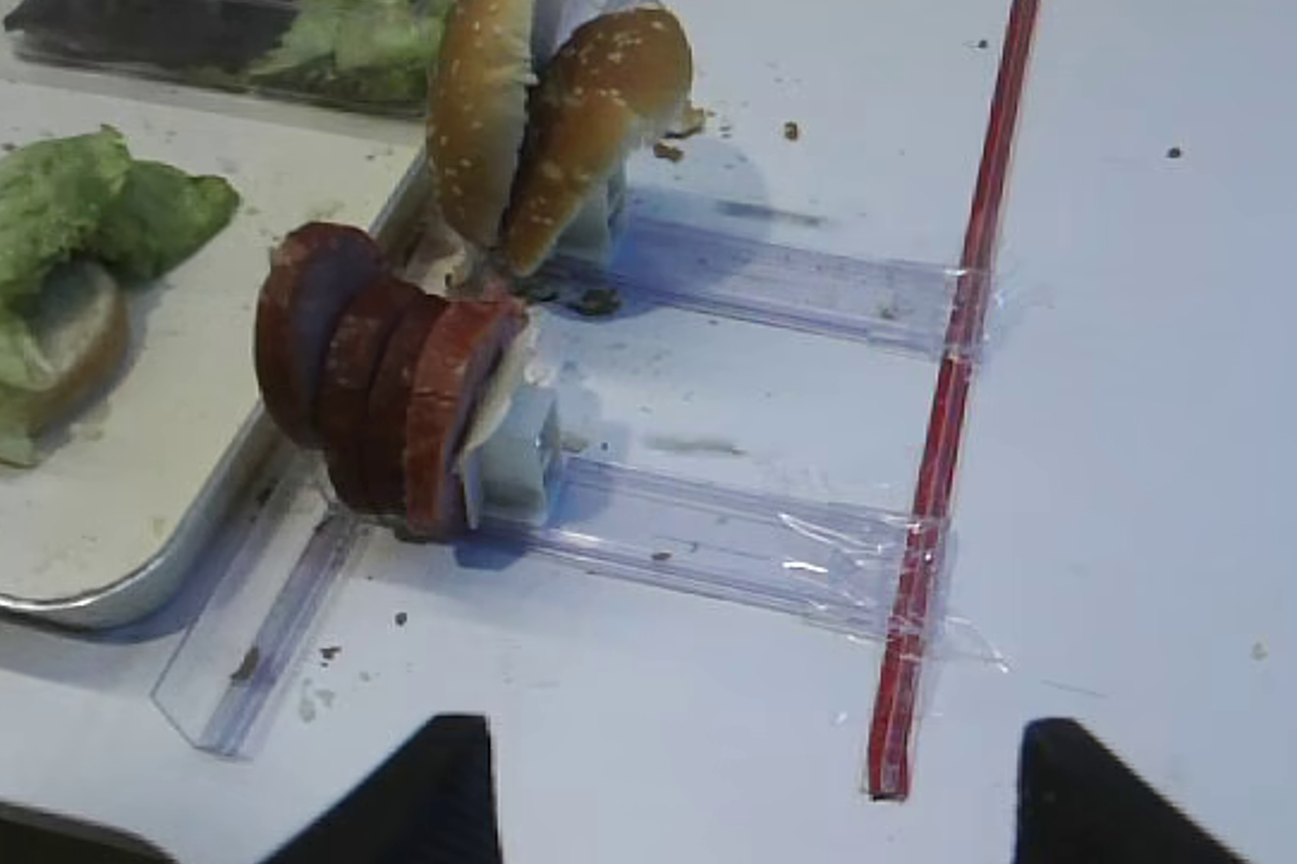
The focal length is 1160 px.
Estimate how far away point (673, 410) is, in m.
0.37
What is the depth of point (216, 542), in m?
0.34
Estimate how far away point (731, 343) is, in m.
0.39
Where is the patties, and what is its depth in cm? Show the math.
Location: (381, 403)
Opposite edges: (253, 340), (474, 414)
Size in pixels = √((474 − 253)² + (414 − 340)²) = 233 px
Physical size ≈ 5.5 cm
Distance = focal length × physical size / size in pixels = 1160 × 5.5 / 233 = 27.4 cm
